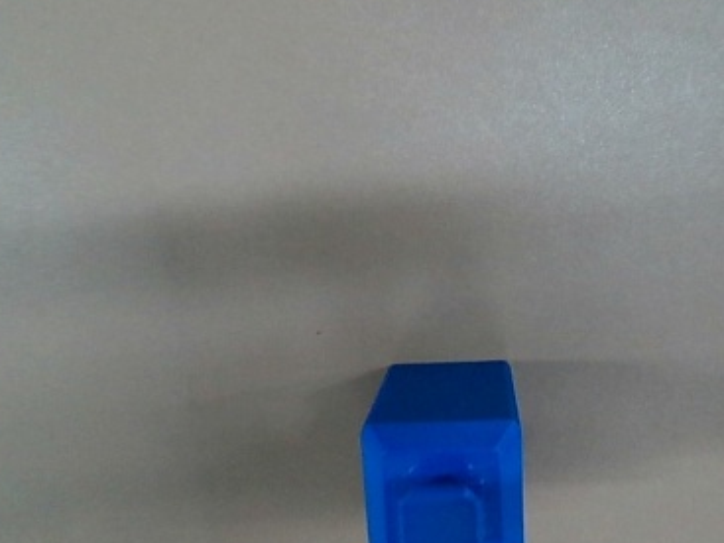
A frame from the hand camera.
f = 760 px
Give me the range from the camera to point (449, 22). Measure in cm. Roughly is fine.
26 centimeters.
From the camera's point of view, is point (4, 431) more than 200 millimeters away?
Yes.
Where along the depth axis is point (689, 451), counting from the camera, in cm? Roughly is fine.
27 centimeters.
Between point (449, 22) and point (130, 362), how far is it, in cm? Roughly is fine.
17 centimeters.
